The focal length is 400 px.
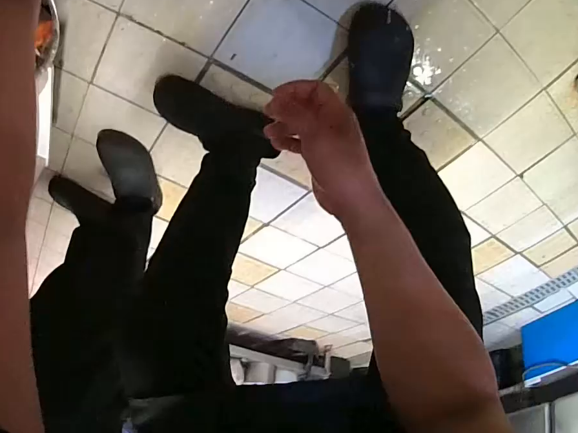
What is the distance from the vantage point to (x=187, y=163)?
3.206 ft

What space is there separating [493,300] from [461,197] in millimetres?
793

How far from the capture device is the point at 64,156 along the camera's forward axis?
97.4 centimetres

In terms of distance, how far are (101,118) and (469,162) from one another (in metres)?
0.912

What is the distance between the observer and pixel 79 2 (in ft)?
1.973

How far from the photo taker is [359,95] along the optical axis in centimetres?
71.9

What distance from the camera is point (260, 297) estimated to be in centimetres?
160.6

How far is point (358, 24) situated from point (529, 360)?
1.881 metres

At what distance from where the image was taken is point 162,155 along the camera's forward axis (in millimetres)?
954

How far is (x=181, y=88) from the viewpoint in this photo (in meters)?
0.769

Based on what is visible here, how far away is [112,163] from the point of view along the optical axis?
938mm

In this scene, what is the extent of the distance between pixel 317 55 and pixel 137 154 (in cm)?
52.0

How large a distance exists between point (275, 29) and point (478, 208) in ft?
2.534

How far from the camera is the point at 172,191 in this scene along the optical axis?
1.056 m

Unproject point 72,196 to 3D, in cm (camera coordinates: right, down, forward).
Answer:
(-62.2, -4.8, 103.4)

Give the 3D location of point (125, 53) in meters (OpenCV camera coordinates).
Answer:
(-0.324, -0.329, 0.707)

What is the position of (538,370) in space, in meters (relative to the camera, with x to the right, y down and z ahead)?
(1.311, 0.810, 1.642)
